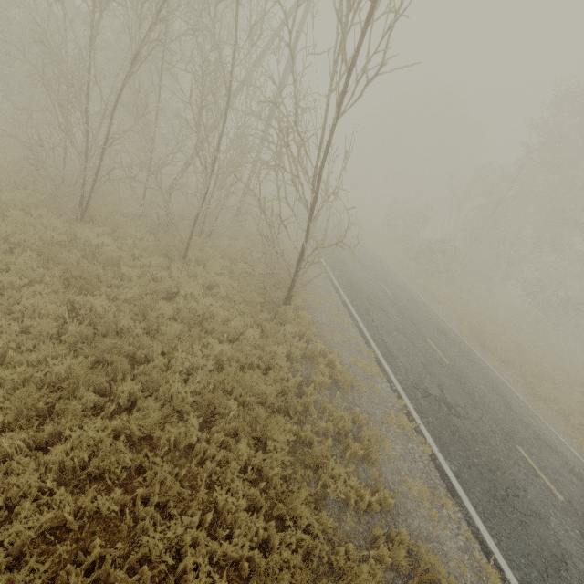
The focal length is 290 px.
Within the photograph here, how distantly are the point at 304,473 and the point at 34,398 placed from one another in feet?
16.2

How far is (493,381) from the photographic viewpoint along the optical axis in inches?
489

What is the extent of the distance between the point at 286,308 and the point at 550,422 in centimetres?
1177

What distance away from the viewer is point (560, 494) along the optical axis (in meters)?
8.04

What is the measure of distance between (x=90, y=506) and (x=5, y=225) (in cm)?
742

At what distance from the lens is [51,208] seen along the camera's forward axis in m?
9.34

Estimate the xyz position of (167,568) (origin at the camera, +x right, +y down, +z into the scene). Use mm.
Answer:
(-1708, 3797, 4004)

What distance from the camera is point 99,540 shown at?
12.8 feet

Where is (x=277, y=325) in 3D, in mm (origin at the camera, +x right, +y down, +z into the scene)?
(-460, 1083, 9492)

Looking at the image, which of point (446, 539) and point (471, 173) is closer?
point (446, 539)

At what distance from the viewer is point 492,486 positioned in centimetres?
727

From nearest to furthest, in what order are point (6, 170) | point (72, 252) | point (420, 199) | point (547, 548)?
point (547, 548)
point (72, 252)
point (6, 170)
point (420, 199)

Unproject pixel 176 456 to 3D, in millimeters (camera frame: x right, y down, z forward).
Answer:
(-2066, 2948, 5227)

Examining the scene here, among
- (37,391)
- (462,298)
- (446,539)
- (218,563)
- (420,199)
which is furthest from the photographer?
(420,199)

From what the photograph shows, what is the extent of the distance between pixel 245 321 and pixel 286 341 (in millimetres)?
1404

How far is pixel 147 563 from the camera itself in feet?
13.0

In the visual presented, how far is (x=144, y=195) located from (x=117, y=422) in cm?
873

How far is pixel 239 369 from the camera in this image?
720 centimetres

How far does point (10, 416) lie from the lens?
446 centimetres

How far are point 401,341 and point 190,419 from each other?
29.5ft

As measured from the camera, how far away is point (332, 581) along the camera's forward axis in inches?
163

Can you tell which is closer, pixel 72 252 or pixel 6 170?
pixel 72 252

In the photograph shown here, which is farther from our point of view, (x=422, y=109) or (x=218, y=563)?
(x=422, y=109)
